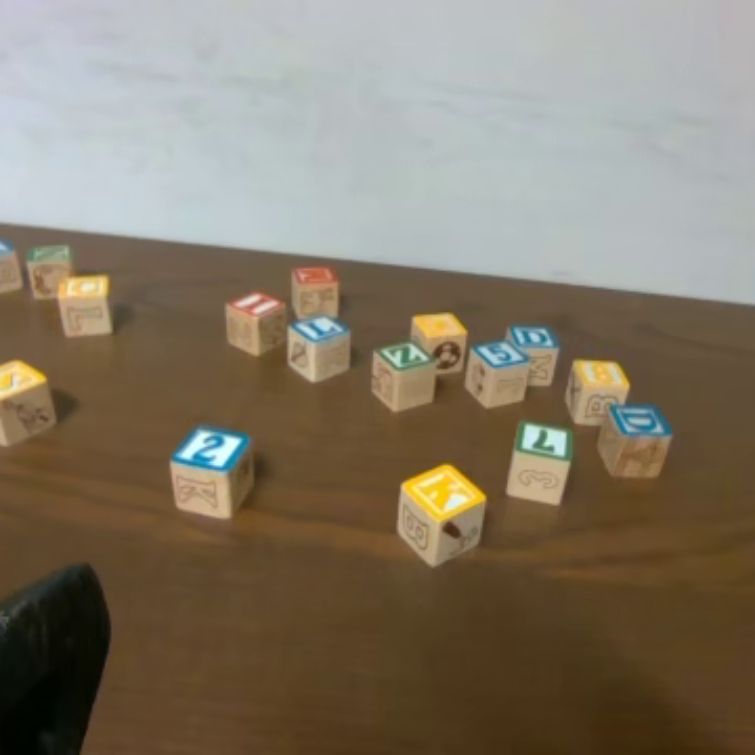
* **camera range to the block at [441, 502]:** 0.315 meters.
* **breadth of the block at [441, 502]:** 0.046 meters.
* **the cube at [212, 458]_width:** 0.037 meters.
